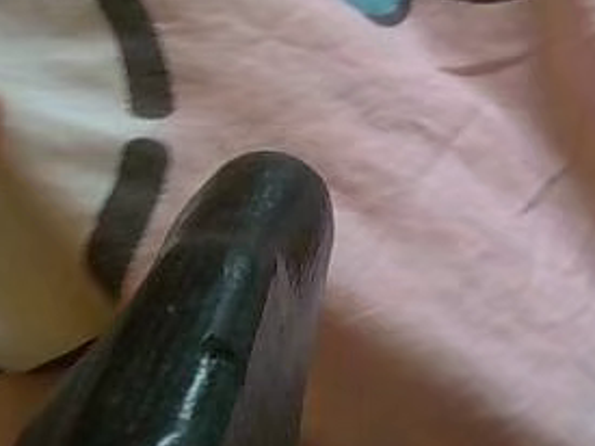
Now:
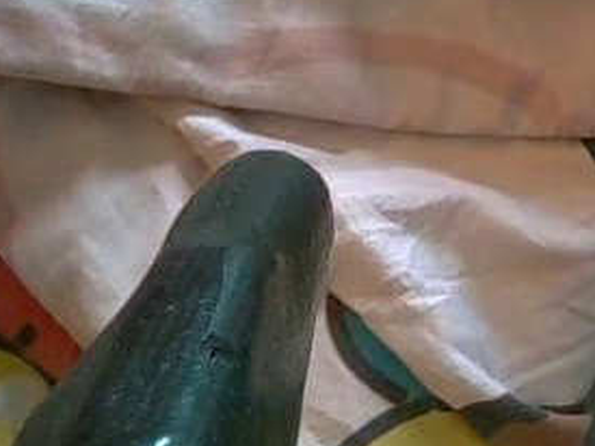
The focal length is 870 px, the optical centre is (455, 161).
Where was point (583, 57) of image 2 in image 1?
out of view
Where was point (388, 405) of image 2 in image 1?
out of view
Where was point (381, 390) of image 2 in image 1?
out of view
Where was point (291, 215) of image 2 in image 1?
on the gripper
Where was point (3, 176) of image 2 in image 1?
out of view
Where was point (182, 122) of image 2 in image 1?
out of view
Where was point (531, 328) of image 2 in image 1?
out of view
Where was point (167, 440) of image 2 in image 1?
on the gripper
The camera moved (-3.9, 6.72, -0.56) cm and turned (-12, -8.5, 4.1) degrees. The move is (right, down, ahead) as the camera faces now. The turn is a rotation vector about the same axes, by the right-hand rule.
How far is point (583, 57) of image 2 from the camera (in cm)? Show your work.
In image 1: out of view, so can't triangulate
Depth ≈ 21.2 cm
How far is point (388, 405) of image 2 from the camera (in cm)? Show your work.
In image 1: out of view, so can't triangulate
Depth ≈ 19.8 cm
